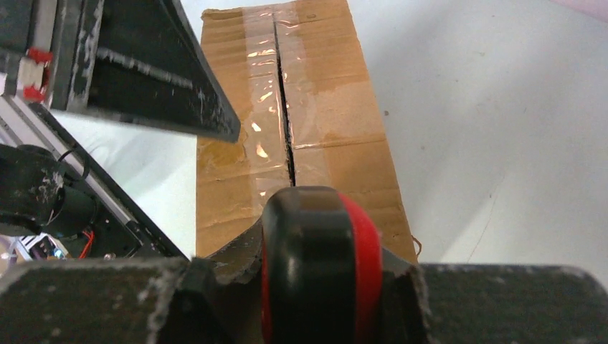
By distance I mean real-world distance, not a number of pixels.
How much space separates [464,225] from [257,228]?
1.174 feet

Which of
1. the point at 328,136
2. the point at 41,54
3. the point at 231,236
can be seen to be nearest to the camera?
the point at 41,54

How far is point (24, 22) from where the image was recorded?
0.379ft

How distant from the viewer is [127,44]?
4.88 inches

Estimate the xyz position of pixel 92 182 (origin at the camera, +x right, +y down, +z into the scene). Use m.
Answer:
(-0.318, 0.015, 0.453)

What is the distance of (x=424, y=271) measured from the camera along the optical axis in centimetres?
3.6

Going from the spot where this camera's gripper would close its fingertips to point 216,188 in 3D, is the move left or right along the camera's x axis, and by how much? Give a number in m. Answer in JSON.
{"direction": "left", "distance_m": 0.059}

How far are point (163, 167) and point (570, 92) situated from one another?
2.022 ft

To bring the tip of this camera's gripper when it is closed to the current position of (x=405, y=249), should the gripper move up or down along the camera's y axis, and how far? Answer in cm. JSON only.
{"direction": "down", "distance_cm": 2.7}

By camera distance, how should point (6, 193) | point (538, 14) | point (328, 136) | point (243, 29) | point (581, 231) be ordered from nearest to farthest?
point (328, 136), point (243, 29), point (6, 193), point (581, 231), point (538, 14)

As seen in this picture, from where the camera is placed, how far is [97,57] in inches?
4.60

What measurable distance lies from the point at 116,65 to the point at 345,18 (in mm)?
201

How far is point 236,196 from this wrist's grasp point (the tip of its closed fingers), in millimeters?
71

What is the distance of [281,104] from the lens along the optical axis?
0.760ft

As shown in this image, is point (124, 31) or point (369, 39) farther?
point (369, 39)

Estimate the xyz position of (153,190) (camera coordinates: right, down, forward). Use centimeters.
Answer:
(-22.0, 2.7, 44.2)

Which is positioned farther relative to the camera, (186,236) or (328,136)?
(186,236)

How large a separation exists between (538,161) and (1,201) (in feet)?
2.040

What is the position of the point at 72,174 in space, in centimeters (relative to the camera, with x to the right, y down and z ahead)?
(-35.2, 0.3, 45.8)

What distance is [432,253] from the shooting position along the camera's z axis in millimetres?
378

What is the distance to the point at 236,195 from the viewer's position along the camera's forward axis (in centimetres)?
20.4

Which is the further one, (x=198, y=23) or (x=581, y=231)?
(x=198, y=23)

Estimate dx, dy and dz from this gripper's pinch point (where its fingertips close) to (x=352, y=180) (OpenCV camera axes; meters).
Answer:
(0.030, -0.013, 0.051)

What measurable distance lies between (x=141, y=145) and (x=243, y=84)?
0.314m

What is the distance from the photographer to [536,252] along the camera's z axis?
36.9cm

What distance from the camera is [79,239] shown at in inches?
15.98

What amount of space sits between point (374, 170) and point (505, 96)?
1.251ft
